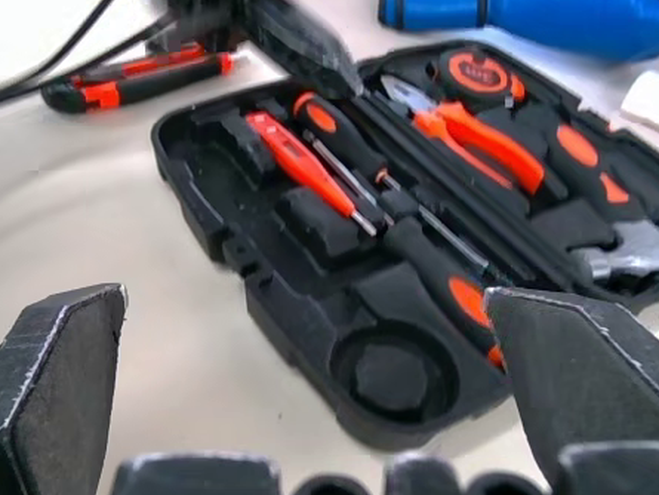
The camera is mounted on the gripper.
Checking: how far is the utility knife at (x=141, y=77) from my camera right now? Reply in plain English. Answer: From the lens, the utility knife at (x=141, y=77) is about 40 centimeters away.
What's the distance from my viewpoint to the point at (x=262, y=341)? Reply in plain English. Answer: The camera is separated from the point at (x=262, y=341) by 28 centimeters.
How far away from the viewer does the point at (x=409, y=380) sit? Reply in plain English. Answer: From the viewpoint of this photo, the point at (x=409, y=380) is 26 centimeters away.
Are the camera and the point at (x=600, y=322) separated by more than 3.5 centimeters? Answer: Yes.
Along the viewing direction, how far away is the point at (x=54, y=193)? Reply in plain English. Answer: In camera coordinates, the point at (x=54, y=193) has a depth of 33 centimeters.
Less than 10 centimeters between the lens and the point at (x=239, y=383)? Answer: No.
